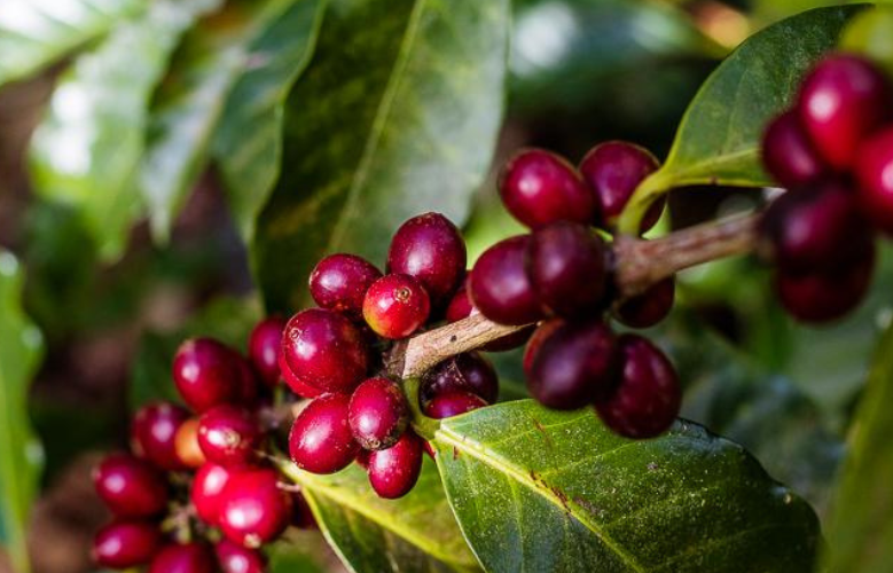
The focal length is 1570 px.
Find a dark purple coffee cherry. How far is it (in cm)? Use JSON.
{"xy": [642, 391], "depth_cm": 23.6}
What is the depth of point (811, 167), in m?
0.217
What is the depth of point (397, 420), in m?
0.262
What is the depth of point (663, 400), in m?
0.237
